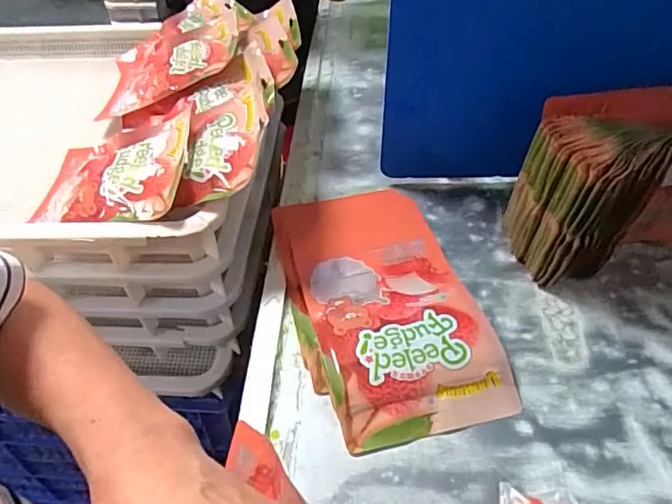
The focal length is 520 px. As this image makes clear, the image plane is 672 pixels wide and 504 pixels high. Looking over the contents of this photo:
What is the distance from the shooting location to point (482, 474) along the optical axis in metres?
0.422

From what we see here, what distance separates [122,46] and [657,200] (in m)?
0.800

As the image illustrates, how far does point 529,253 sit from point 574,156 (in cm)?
13.2

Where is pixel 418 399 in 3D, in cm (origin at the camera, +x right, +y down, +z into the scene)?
(6.8, 12.4, 45.2)

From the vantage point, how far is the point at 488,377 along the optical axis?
0.463 meters

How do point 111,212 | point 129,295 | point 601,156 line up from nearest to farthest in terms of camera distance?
point 601,156
point 111,212
point 129,295

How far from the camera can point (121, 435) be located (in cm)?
24.1

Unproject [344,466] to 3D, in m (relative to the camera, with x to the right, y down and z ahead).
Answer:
(0.005, 0.170, 0.425)

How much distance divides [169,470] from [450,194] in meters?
0.520

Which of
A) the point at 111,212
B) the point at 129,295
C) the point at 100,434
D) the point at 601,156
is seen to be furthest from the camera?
the point at 129,295

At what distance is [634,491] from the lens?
414 millimetres

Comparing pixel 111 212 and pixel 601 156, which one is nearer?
pixel 601 156

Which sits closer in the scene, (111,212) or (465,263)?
(111,212)

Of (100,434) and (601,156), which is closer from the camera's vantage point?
(100,434)

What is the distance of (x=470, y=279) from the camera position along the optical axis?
1.844 feet

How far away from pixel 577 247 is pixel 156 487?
0.422m

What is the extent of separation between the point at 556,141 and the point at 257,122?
284 millimetres

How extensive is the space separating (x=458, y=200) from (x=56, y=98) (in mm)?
672

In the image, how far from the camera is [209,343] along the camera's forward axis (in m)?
0.633

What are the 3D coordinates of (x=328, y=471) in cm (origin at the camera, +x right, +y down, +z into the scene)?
(-0.7, 17.3, 42.2)

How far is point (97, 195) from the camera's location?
518mm

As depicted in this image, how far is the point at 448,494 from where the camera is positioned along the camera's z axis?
0.411 metres

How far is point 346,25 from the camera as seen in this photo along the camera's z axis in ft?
3.510
